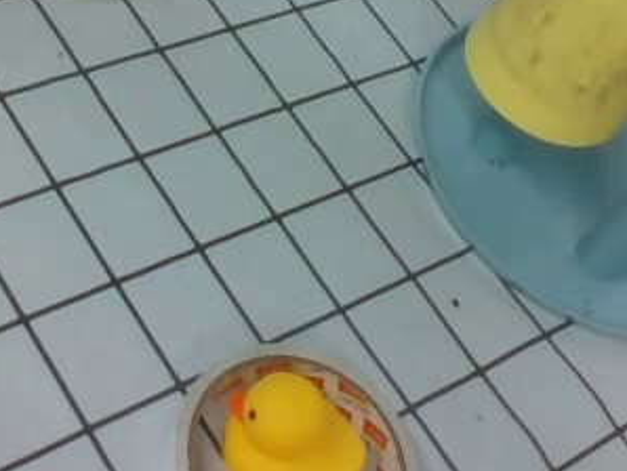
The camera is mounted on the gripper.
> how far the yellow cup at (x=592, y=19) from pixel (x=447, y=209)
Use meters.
0.12 meters
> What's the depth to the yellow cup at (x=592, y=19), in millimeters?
475 millimeters
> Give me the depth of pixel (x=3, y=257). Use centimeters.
47 centimeters
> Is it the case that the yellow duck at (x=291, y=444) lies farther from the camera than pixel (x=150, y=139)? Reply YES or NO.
NO
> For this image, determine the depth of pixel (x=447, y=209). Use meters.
0.56 meters
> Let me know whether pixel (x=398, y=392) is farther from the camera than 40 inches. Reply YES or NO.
NO
